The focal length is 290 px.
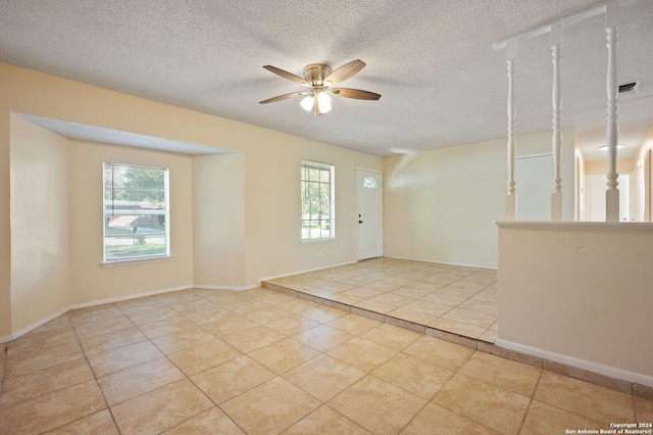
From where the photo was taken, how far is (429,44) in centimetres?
235

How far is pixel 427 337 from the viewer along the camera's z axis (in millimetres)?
2734

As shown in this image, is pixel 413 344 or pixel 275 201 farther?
pixel 275 201

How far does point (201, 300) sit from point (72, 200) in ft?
6.65

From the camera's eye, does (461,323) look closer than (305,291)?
Yes

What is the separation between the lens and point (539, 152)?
500 centimetres

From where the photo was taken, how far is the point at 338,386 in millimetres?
1996

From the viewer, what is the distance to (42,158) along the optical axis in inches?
123

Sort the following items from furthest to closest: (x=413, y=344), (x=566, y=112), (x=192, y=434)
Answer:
(x=566, y=112) > (x=413, y=344) > (x=192, y=434)

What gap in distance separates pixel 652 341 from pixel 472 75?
2.53 meters

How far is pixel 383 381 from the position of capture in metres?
2.05

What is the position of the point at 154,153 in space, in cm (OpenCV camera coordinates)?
(-252, -93, 421)

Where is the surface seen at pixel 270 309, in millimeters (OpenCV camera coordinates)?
(-689, 1143, 3561)

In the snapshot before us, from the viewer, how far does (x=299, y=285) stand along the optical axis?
438 centimetres

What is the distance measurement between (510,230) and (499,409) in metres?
1.31

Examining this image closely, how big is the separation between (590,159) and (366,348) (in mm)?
8513

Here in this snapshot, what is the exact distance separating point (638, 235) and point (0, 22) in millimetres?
4628

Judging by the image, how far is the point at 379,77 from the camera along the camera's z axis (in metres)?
2.92

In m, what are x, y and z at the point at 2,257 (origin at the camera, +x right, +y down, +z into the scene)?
(-3.01, 0.37, 2.67)

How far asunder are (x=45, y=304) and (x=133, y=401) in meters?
2.30

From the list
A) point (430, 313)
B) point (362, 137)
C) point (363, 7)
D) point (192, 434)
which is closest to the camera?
point (192, 434)

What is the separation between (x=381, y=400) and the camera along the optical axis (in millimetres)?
1842

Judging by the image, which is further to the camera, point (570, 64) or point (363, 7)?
point (570, 64)
